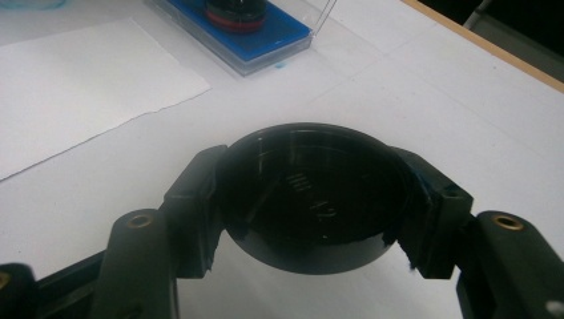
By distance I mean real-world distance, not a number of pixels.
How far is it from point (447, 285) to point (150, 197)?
0.170 metres

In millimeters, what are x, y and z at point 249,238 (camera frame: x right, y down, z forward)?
(-9, 22, 81)

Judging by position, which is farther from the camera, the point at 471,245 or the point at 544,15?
the point at 544,15

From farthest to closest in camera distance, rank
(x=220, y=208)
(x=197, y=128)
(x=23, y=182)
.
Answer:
(x=197, y=128) > (x=23, y=182) > (x=220, y=208)

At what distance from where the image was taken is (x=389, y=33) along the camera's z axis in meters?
0.334

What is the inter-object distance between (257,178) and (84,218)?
0.095 metres

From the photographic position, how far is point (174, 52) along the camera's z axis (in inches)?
9.03

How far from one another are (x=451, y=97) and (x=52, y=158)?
32.2 centimetres

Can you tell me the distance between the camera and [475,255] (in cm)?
6.7

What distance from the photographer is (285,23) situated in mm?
264

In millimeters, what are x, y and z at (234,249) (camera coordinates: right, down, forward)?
(-23, 45, 147)

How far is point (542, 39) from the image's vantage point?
1.298m

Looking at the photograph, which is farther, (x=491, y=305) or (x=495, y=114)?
(x=495, y=114)

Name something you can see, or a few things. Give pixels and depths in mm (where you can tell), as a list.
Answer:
- blue tray (272,32): 251 mm
- black round cap (309,196): 101 mm
- red ring (236,27)

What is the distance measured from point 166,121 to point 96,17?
0.422ft

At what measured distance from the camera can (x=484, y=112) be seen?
0.908 ft

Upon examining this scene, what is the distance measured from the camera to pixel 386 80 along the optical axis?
273 mm

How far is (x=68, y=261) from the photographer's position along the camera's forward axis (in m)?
0.128
